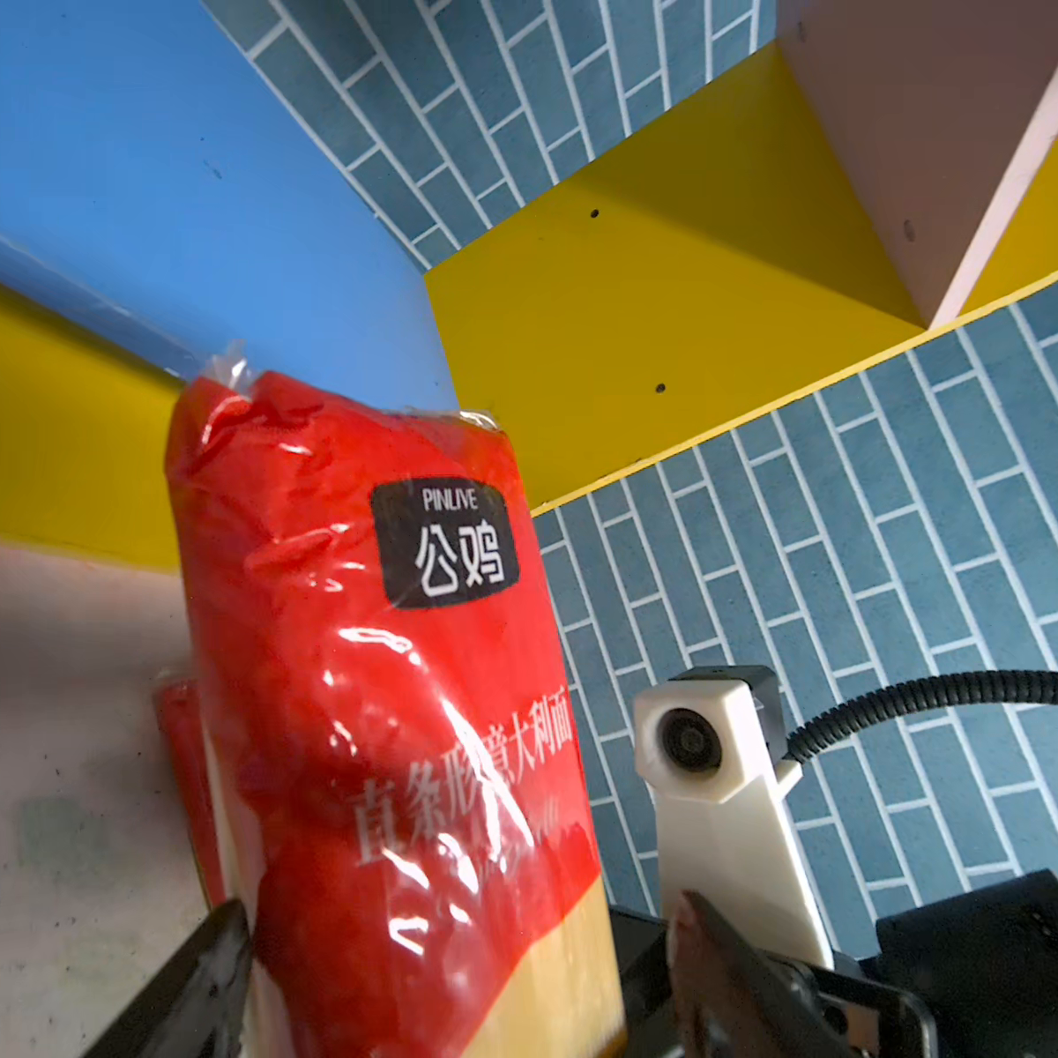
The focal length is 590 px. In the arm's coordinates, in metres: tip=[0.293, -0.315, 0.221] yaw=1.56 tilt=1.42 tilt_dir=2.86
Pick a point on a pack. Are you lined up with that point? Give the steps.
Pack: at (367, 686)
Where the gripper would land if lowered straight down: (448, 922)
Offset right in the picture ≈ -0.029 m
Offset up in the picture ≈ 0.024 m
Picture right, in the arm's axes = (cos(yaw), sin(yaw)) = (cos(1.56), sin(1.56)) = (0.011, 1.000)
Picture up, in the arm's axes = (-sin(yaw), cos(yaw)) = (-1.000, 0.011)
Move = offset right · picture right + offset up · picture up = -0.029 · (0.011, 1.000) + 0.024 · (-1.000, 0.011) = (-0.024, -0.029) m
Target = tip + move = (0.293, -0.315) + (-0.024, -0.029) = (0.269, -0.344) m
Distance to move = √((-0.024)² + (-0.029)²) = 0.038 m
Lined up (within 0.02 m)? 0.038 ≥ 0.02, so no
